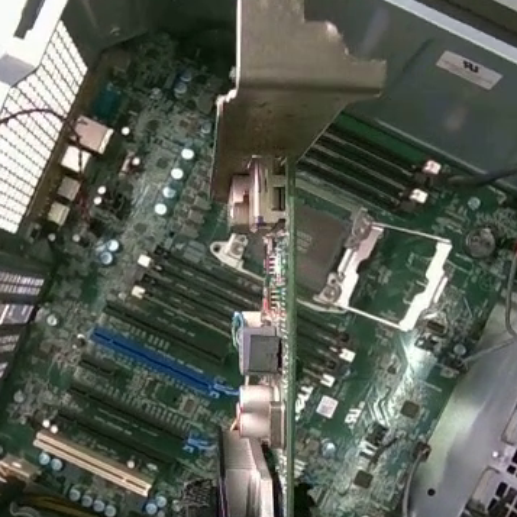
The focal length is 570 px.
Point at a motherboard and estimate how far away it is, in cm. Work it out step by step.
Position in the image: (122, 390)
Edges: (46, 240), (441, 410)
Span in pixels = sqrt((441 - 46)^2 + (410 - 240)^2) = 430 px
Real span ≈ 29.6 cm
Depth = focal length * real span / span in pixels = 570 * 29.6 / 430 = 39.2 cm
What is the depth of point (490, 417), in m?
0.409
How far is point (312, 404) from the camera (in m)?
0.394
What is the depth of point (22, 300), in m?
0.357
